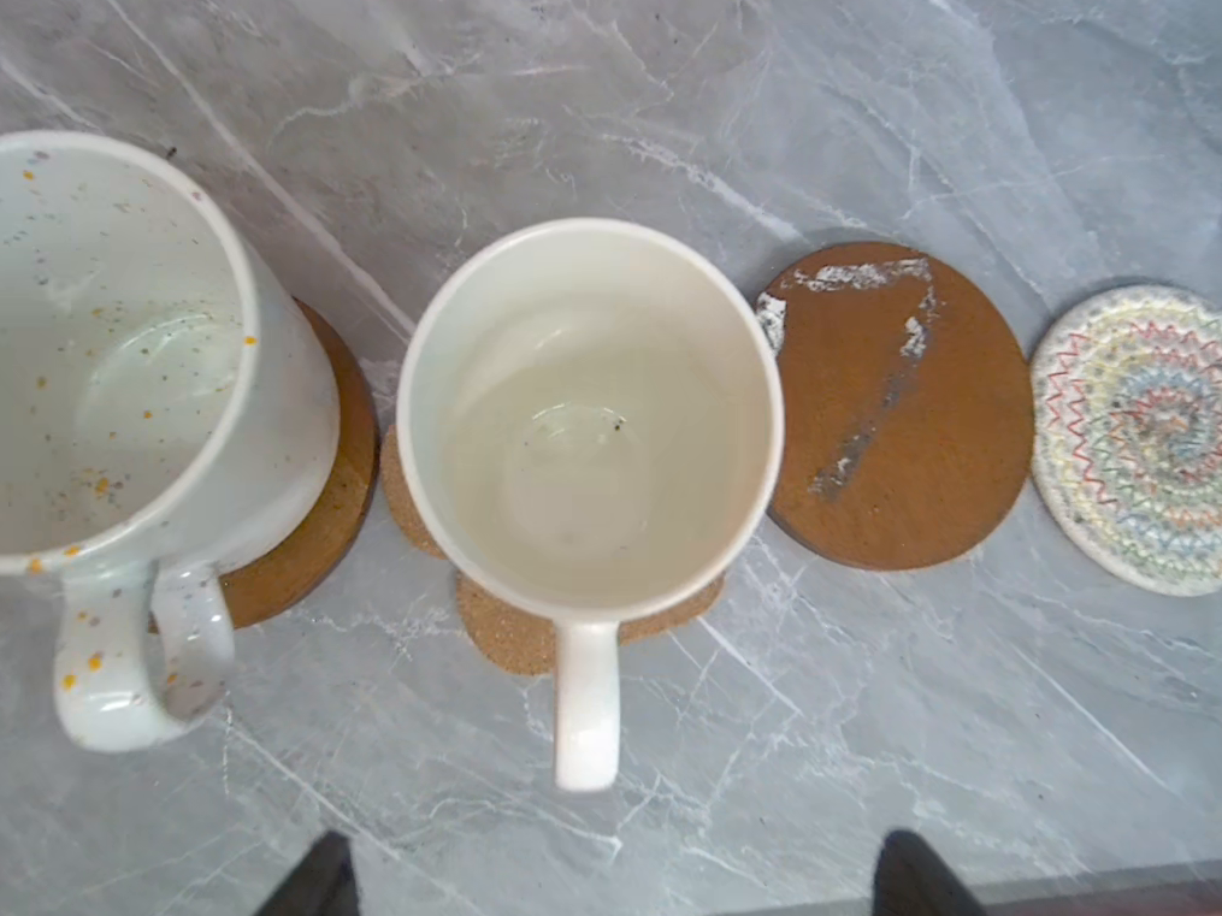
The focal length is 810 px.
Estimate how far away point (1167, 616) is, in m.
0.284
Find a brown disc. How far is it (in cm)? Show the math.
Pixel: (902, 361)
Edge pixels: (886, 243), (909, 569)
Size in the image = √((909 − 886)² + (569 − 243)²) = 327 px
Real size ≈ 10.9 cm
Depth = focal length × real size ÷ size in the image = 810 × 10.9 ÷ 327 = 27.0 cm
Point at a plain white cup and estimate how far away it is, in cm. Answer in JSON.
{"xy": [556, 461], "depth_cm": 26.6}
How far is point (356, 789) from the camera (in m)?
0.252
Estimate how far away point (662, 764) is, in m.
0.260
